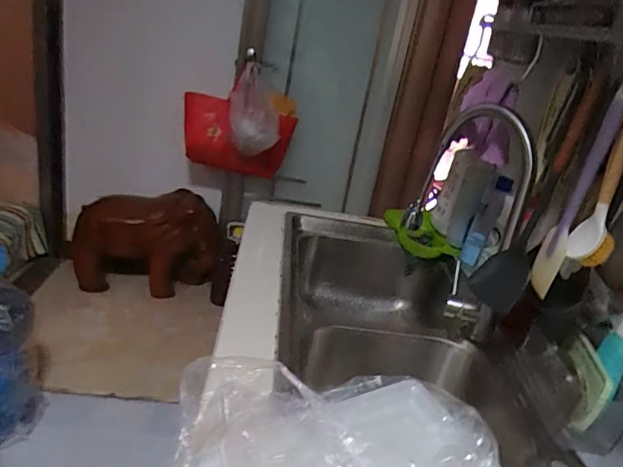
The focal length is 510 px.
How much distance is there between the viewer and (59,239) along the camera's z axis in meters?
2.322

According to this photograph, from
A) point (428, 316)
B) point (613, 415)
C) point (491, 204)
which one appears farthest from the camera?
point (428, 316)

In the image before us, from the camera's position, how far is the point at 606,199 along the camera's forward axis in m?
0.596

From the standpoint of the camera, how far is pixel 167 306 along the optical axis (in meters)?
2.253

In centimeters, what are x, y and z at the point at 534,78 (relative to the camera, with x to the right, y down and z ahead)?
(37.4, -25.9, 83.3)

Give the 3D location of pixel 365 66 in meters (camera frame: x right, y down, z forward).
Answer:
(0.286, -0.872, 2.651)

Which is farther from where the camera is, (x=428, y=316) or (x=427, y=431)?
(x=428, y=316)

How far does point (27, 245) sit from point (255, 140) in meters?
1.105

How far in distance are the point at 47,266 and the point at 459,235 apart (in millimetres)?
1681

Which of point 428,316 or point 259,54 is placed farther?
point 259,54

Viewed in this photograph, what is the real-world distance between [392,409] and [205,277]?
1.891 m

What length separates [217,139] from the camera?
2.141 meters

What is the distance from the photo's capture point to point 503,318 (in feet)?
2.689

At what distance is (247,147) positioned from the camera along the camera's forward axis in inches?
83.23

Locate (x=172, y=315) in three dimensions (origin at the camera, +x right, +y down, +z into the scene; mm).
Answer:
(-581, 345, 2207)

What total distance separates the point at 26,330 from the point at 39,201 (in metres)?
0.986

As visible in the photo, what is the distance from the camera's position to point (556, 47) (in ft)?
2.622

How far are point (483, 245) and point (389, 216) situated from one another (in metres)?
0.302

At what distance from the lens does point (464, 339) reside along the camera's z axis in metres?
0.880

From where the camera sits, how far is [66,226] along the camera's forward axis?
2341mm

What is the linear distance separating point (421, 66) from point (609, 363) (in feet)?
6.228

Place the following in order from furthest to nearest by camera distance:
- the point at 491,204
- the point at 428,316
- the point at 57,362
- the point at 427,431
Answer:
the point at 57,362 → the point at 428,316 → the point at 491,204 → the point at 427,431

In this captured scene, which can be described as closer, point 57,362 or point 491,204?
point 491,204
